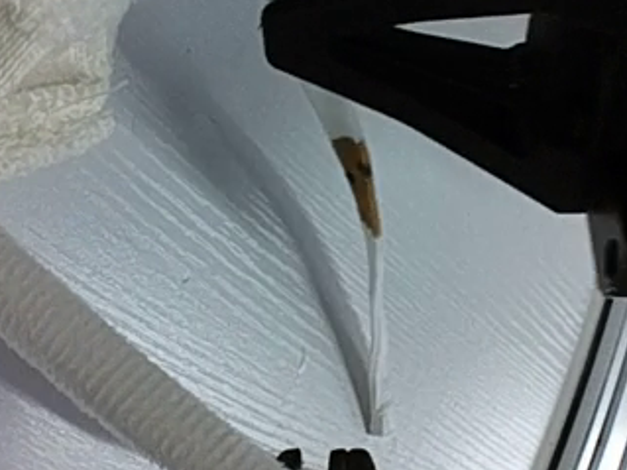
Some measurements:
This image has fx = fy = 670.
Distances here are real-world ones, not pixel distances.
As the crow flies, the spot at (244, 374) to the spot at (171, 329) is 2.7 centimetres.
The z-distance from the camera to the spot at (171, 329) is 18.1 centimetres.
From where the picture was taken, the spot at (319, 286) is about 21.1 centimetres away.
The Euclidean distance from the spot at (553, 421) to the spot at (319, 286) measures 14.7 centimetres.
